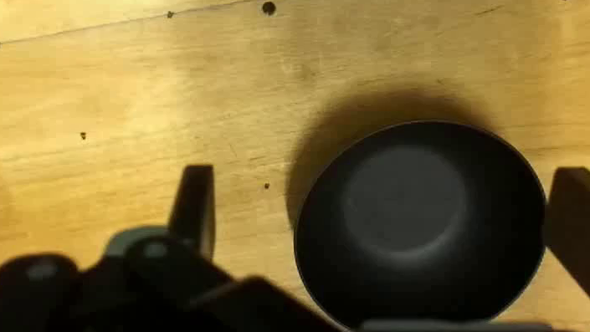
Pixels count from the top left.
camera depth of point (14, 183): 18.5 inches
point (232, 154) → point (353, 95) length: 3.9 inches
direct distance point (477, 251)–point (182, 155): 9.2 inches
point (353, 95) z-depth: 17.7 inches
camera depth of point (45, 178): 18.4 inches
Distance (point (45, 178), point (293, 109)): 7.8 inches
